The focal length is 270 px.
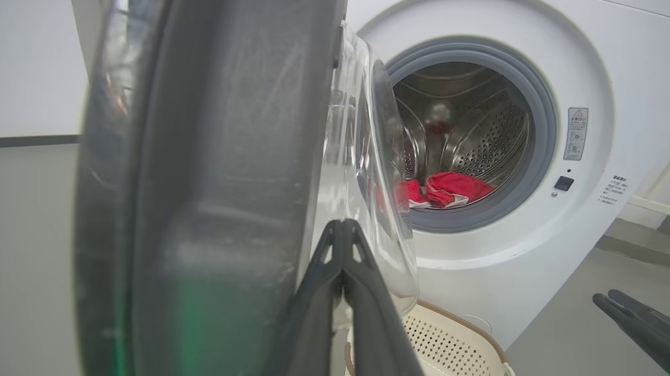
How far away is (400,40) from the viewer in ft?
1.30

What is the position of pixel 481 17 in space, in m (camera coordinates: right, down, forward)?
(0.203, -0.236, 0.353)

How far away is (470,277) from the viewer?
52.9cm

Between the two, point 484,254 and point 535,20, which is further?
point 484,254

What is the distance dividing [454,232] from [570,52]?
0.34 meters

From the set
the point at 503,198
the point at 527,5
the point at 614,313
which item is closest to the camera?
the point at 614,313

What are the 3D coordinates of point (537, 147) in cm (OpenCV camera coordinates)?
(32.1, -6.4, 40.8)

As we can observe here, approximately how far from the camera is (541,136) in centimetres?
39.8

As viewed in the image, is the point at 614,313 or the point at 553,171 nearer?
the point at 614,313

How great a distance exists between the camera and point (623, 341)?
694 millimetres

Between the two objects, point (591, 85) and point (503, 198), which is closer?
point (591, 85)

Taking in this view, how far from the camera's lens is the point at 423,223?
53.3cm

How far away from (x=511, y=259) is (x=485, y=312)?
5.87 inches

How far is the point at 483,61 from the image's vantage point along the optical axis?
1.239 feet

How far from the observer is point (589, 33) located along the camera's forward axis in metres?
0.31

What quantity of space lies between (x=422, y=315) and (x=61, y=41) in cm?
164.9

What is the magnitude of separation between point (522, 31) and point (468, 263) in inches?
16.16

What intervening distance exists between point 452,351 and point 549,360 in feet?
0.97

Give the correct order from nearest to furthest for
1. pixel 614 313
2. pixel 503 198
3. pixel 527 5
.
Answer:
pixel 614 313, pixel 527 5, pixel 503 198

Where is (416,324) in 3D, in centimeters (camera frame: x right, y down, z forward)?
(17.9, 30.4, 58.7)

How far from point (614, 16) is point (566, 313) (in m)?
0.84

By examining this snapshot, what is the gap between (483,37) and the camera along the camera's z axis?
36.4cm

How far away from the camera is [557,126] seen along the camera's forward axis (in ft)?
1.27
